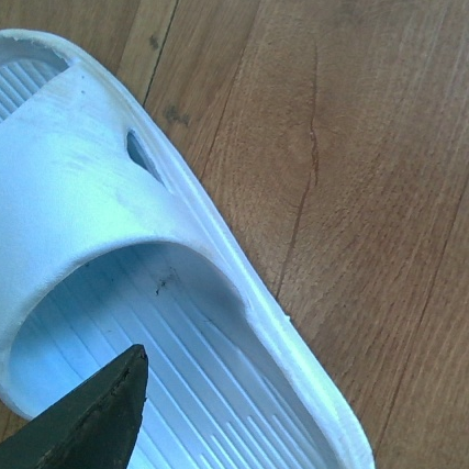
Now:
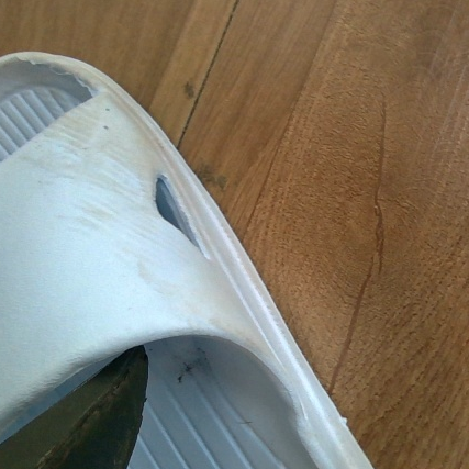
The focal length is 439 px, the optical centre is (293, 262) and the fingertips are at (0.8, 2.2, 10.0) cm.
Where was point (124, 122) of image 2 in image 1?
[98, 87]
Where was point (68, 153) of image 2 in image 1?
[54, 113]
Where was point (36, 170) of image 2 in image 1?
[30, 128]
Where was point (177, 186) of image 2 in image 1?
[144, 137]
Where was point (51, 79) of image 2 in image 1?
[32, 52]
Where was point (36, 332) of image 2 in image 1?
[45, 243]
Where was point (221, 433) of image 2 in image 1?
[191, 329]
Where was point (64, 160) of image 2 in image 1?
[51, 119]
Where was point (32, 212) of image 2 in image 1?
[31, 160]
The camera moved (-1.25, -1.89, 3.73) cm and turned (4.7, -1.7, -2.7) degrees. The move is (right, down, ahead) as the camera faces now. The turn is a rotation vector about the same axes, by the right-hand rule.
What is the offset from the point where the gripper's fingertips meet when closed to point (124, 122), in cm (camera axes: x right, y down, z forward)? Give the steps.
Same point in image 1: (98, 87)
Lens distortion: too large to triangulate
Depth by eye ≈ 12.8 cm
Right of the camera = (x − centre x) × depth / focal length = (124 − 293) × 12.8 / 439 = -4.9 cm
Down from the camera = (y − centre y) × depth / focal length = (122 − 262) × 12.8 / 439 = -4.1 cm
Offset = (right, down, depth) − fingertips = (-4.9, -4.1, 12.8) − (0.8, 2.2, 10.0) = (-5.7, -6.3, 2.8) cm
Between the fingers? no
